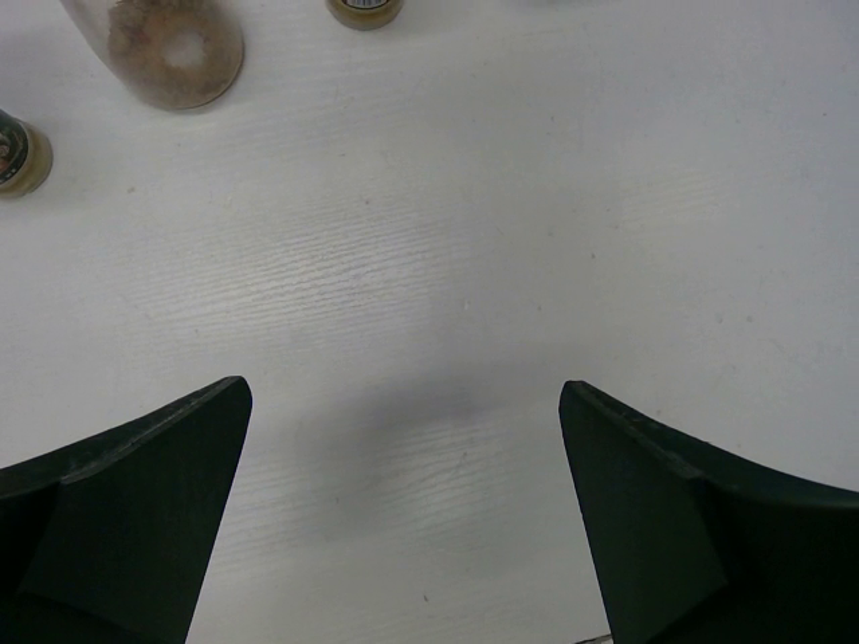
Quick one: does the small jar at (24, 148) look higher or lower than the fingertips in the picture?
Higher
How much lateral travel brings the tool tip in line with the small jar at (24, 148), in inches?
6.7 inches to the left
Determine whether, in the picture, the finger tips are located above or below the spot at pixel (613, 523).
Above
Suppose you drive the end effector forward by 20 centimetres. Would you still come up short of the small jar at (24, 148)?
No
